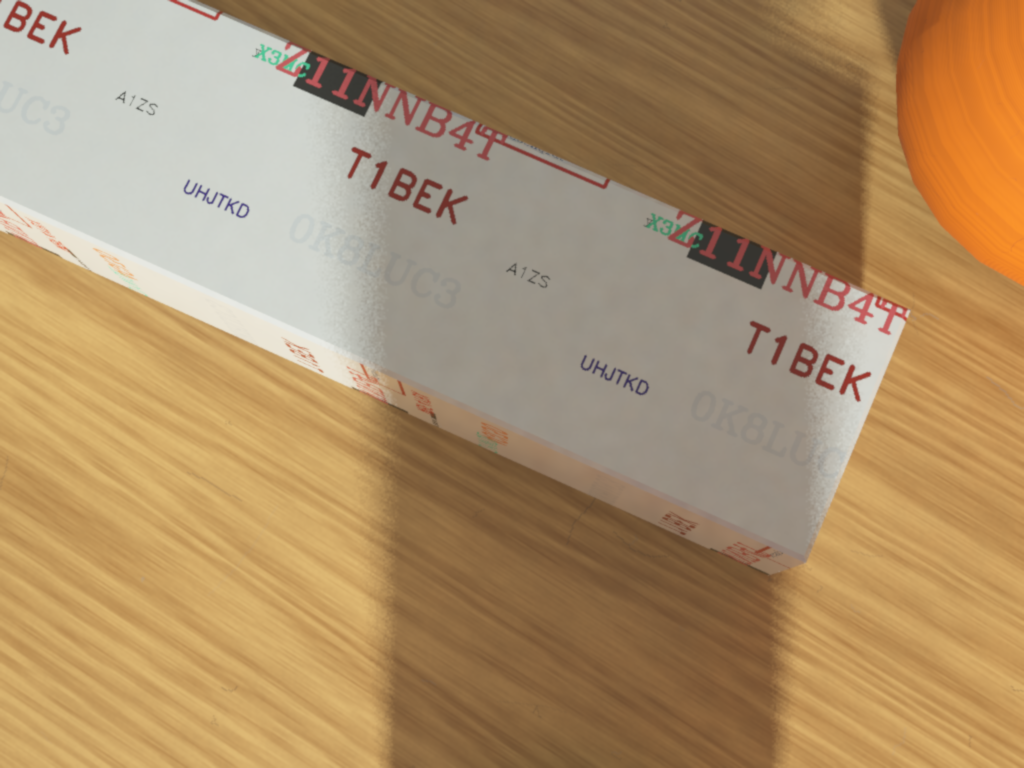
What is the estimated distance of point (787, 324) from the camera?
0.23m

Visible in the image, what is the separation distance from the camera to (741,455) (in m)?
0.23

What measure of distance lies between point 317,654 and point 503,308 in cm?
7.1

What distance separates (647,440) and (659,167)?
0.217 ft

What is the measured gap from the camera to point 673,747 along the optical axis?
25.3 centimetres

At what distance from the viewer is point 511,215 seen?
235mm

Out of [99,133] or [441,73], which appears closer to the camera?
[99,133]

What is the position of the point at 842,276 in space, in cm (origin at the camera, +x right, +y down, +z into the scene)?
(6.0, -2.0, 26.9)

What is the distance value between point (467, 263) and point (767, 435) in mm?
54

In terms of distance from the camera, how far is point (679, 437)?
0.23m

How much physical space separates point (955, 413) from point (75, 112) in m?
0.16

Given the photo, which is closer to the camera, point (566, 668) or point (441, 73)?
point (566, 668)

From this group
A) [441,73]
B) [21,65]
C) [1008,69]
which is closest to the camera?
[1008,69]

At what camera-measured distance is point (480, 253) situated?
23.4cm

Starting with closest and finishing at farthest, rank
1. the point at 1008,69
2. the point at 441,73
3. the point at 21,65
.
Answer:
the point at 1008,69
the point at 21,65
the point at 441,73

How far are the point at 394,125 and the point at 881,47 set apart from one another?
99 millimetres

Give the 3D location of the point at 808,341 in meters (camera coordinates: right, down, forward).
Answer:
(0.047, -0.007, 0.231)

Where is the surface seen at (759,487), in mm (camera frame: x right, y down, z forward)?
(38, 16, 227)

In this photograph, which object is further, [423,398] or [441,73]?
[441,73]

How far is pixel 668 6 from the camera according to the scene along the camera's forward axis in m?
0.28

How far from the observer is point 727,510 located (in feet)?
0.74

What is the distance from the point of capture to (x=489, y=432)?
0.24m
